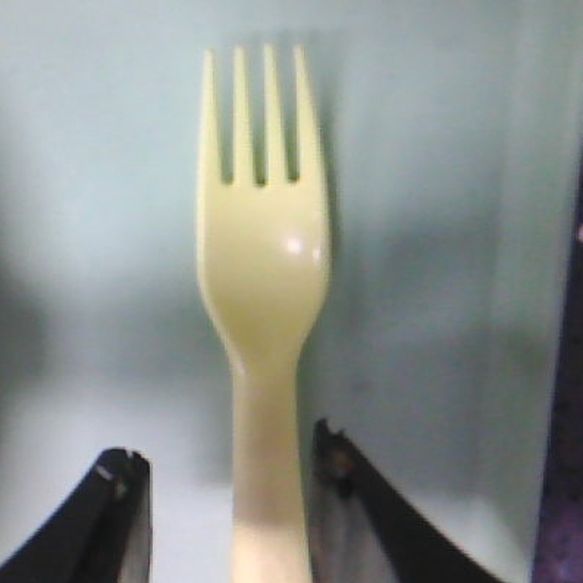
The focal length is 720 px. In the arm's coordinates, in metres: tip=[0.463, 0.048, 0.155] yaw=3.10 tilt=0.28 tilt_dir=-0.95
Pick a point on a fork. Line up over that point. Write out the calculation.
Fork: pixel (265, 259)
Where the gripper would land: (247, 457)
Offset right in the image: about 0.003 m
Offset up in the image: about 0.037 m
Image right, in the arm's axes = (cos(yaw), sin(yaw)) = (cos(3.10), sin(3.10)) = (-0.999, 0.042)
Image up, in the arm's axes = (-sin(yaw), cos(yaw)) = (-0.042, -0.999)
Move = offset right * image right + offset up * image up = 0.003 * (-0.999, 0.042) + 0.037 * (-0.042, -0.999) = (-0.005, -0.037) m
Target = tip + move = (0.463, 0.048) + (-0.005, -0.037) = (0.458, 0.011) m
Length of the move = sqrt((-0.005)^2 + (-0.037)^2) = 0.037 m
Lined up already (within 0.02 m)? 0.037 >= 0.02, so no
